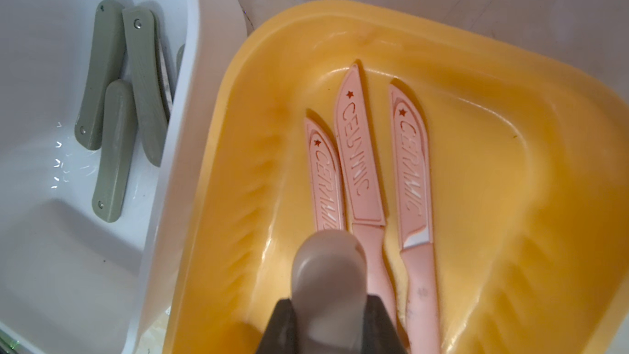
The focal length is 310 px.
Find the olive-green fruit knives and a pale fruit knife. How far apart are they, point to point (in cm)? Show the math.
Olive-green fruit knives: at (111, 148), depth: about 23.1 cm
Pale fruit knife: at (328, 263), depth: about 9.0 cm
Offset in the image plane: about 16.2 cm
Depth offset = 23.1 - 9.0 = 14.1 cm
Distance = sqrt(offset in the image plane^2 + depth offset^2) = sqrt(16.2^2 + 14.1^2) = 21.5 cm
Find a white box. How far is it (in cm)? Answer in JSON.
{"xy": [25, 259], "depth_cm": 22.4}
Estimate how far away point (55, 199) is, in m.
0.254
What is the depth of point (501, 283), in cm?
16.9
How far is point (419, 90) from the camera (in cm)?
17.3
